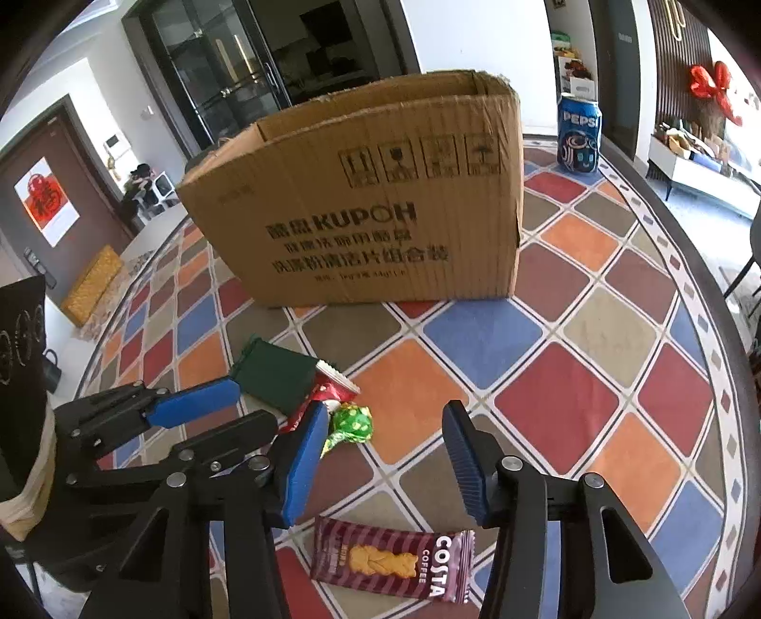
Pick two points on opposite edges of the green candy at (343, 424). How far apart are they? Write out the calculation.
Real span ≈ 2.3 cm
Edge pixels: (337, 406), (349, 442)
Span in pixels = √((349 − 337)² + (442 − 406)²) = 38 px
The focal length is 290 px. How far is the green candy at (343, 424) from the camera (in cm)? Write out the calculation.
Distance from the camera = focal length × real span ÷ span in pixels = 290 × 2.3 ÷ 38 = 17.6 cm
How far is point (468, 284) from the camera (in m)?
0.203
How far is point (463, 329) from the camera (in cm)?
20.8
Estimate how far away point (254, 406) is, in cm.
21.3
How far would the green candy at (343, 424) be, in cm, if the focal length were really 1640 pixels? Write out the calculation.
Distance from the camera = focal length × real span ÷ span in pixels = 1640 × 2.3 ÷ 38 = 99.3 cm
